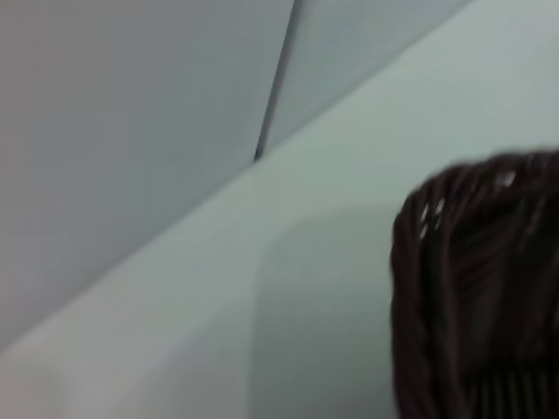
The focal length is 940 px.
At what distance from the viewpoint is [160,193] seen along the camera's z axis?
31.1 centimetres

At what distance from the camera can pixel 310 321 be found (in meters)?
0.33

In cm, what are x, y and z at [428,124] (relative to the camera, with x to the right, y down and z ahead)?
(6.2, -3.6, 38.8)

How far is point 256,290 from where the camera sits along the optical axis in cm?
33.4

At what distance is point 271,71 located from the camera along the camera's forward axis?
308 millimetres

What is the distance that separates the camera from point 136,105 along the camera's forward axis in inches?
10.04

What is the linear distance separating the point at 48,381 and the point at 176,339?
4.3 cm

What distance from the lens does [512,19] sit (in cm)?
43.0

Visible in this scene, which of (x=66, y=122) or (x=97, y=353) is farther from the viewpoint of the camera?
(x=97, y=353)

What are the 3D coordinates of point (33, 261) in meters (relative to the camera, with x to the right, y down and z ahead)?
(-0.072, 0.015, 0.276)

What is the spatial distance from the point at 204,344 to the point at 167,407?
2.5 centimetres

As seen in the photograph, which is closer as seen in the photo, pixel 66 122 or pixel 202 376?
pixel 66 122

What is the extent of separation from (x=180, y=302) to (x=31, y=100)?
4.97 inches

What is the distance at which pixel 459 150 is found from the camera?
1.259 ft

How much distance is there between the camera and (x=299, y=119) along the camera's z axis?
0.36 metres

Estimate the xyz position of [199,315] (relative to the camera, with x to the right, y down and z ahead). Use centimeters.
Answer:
(-2.8, 3.7, 32.5)

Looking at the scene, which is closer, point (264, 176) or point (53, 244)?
point (53, 244)

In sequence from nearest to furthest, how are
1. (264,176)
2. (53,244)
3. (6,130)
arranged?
(6,130), (53,244), (264,176)

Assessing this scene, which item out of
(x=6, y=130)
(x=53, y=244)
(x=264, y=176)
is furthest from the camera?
(x=264, y=176)

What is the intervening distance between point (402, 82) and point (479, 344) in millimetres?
133

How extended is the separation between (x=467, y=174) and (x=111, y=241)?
0.12 meters

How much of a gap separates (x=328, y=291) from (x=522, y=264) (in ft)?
0.26

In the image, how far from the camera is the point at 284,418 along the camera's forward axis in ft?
1.02
